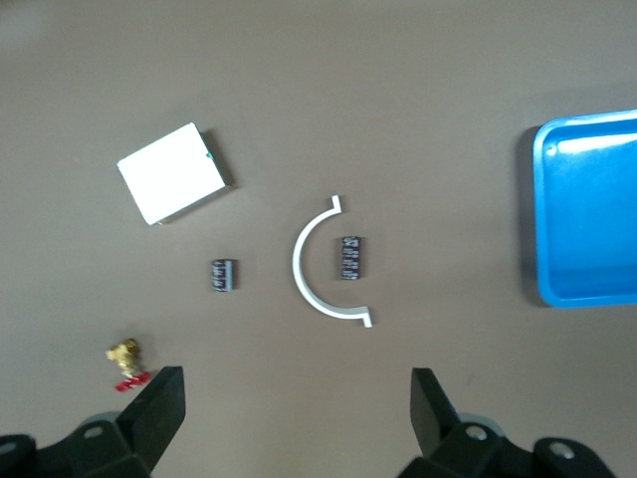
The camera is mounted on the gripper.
With respect to the fingers, the small black capacitor is located on the left.
Along the tool axis, the small black capacitor sits beyond the tool tip by 41.0 cm.
